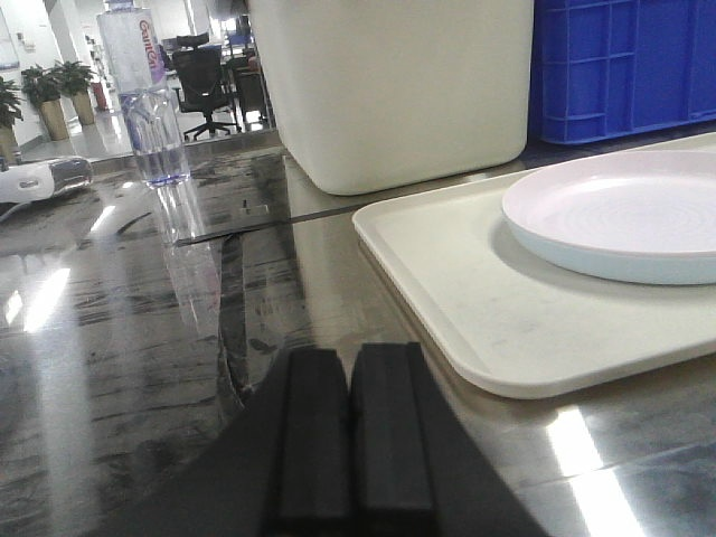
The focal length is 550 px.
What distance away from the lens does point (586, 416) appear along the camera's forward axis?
22.7cm

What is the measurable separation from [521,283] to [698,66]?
15.26 inches

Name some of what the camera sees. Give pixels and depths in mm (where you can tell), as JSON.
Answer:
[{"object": "cream tub", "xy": [392, 91], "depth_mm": 485}, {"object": "tray", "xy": [470, 291], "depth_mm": 327}, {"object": "water bottle", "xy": [143, 95]}, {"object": "plate", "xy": [627, 213], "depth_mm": 380}]

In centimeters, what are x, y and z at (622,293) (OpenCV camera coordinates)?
(14.7, 2.5, 30.1)

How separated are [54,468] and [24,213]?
19.86 inches

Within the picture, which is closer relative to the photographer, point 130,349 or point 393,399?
point 393,399

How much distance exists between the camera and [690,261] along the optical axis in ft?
0.926

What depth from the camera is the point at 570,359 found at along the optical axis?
0.257m

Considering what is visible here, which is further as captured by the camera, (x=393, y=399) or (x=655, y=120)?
(x=655, y=120)

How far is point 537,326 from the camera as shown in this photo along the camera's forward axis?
11.19 inches

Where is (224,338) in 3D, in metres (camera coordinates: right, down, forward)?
(-0.073, 0.053, 0.323)

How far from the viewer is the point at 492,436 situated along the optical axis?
0.733 feet

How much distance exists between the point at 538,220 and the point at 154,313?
0.880 feet

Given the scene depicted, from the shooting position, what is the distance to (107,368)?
1.012ft

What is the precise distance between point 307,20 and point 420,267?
235 millimetres

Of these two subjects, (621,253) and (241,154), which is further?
(241,154)

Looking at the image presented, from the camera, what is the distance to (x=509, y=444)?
0.218 m

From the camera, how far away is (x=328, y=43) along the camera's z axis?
0.460 meters
